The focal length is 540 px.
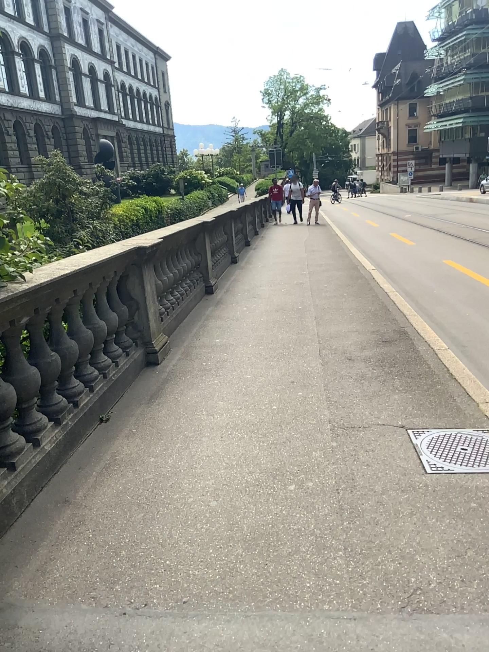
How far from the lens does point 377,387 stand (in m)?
4.26

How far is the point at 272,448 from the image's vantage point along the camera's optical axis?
3.35 metres

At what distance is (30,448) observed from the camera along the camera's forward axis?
2.76 meters

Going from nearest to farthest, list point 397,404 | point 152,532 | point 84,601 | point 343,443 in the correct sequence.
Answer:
point 84,601, point 152,532, point 343,443, point 397,404

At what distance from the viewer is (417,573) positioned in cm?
219

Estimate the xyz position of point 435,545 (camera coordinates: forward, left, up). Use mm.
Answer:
(2361, -837, -986)

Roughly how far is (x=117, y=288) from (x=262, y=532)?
228 centimetres

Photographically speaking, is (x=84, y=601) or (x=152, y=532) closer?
(x=84, y=601)

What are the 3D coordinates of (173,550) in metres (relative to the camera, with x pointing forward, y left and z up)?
(2.41, 0.31, -1.03)

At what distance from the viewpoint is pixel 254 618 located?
2.00m

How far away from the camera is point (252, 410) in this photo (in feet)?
13.0

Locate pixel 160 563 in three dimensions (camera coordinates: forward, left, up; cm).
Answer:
(232, 36, -105)

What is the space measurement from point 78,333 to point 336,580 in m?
2.13

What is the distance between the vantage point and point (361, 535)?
8.05 ft

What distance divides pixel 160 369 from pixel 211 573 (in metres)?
2.68

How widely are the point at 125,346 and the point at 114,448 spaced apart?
116 cm

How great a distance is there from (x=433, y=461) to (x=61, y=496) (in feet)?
6.69

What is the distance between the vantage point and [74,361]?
3393 mm

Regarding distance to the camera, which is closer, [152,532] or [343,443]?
[152,532]

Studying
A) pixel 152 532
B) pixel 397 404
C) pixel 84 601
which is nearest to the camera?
pixel 84 601

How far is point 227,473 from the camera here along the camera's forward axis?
3059mm

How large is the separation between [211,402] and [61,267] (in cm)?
152
